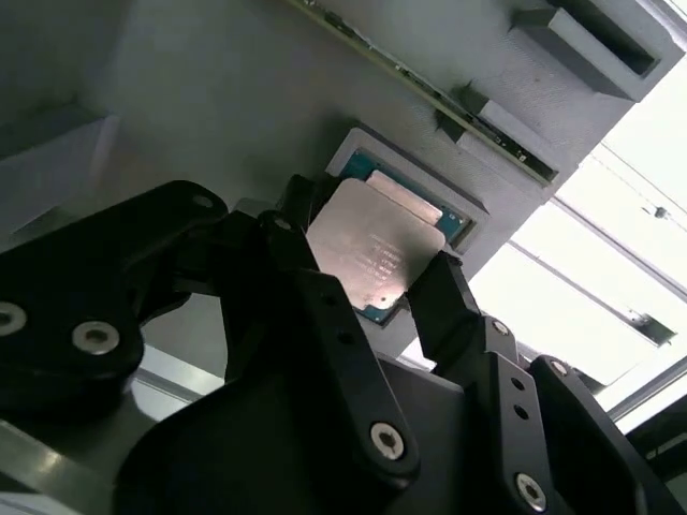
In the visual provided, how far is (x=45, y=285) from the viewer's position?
64 millimetres

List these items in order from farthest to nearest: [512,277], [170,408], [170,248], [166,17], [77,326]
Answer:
[170,408]
[512,277]
[166,17]
[170,248]
[77,326]

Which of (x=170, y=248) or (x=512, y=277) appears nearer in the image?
(x=170, y=248)

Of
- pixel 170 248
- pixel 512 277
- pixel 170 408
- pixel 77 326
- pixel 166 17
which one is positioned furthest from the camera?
pixel 170 408

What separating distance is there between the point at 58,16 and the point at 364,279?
0.128 meters

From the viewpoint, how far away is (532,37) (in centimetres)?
12.4

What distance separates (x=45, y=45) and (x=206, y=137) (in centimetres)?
5.5

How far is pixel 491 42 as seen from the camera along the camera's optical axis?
0.424 ft

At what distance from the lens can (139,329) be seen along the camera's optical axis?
6.5 cm

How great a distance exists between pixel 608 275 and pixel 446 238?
8.3 centimetres

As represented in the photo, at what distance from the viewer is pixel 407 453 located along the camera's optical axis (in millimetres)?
61

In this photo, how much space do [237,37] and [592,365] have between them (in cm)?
20.7

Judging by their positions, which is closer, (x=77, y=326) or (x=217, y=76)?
(x=77, y=326)

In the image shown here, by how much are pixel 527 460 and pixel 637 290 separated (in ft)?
0.487

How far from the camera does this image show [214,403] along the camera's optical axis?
6.5cm

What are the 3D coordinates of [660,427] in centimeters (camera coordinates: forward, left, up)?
(133.5, -101.3, -54.8)

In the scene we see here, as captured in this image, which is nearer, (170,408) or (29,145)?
(29,145)

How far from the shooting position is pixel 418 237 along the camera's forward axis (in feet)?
0.479

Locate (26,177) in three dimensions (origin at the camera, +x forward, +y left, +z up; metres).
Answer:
(0.112, 0.084, 0.021)

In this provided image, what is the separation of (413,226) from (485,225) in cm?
2.6

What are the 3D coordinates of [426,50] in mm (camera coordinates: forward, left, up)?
(130, -26, 63)

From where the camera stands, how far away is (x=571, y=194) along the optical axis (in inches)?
6.34

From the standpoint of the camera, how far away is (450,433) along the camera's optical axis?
78mm
